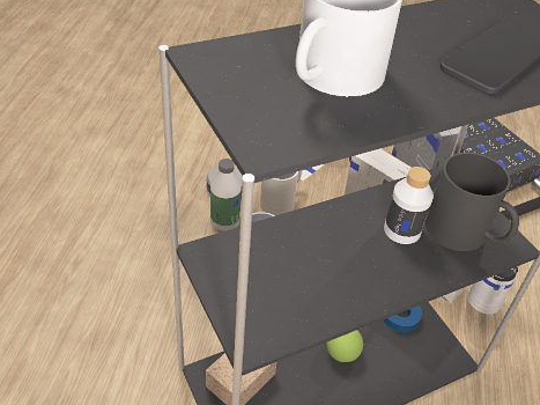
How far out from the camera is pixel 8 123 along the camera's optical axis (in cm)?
153.6

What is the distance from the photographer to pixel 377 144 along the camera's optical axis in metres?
0.577

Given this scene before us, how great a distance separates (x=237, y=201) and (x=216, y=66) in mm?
660

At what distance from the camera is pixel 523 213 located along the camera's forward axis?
140.9 centimetres

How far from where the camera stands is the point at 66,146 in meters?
1.491

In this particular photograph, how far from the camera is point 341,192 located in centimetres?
144.0

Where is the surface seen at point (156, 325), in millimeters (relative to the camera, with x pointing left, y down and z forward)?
(203, 221, 1159)

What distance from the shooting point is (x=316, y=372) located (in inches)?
43.38

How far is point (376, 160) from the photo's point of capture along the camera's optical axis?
1.215 metres

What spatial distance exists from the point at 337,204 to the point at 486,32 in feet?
1.118

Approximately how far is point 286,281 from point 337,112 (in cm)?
31.1

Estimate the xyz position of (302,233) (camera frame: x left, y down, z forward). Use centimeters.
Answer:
(-4.6, 4.4, 91.1)

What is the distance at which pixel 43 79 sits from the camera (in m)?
1.672

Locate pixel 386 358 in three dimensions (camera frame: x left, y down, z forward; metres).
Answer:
(-0.207, 0.275, 1.130)

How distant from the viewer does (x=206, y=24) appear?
192.7 centimetres
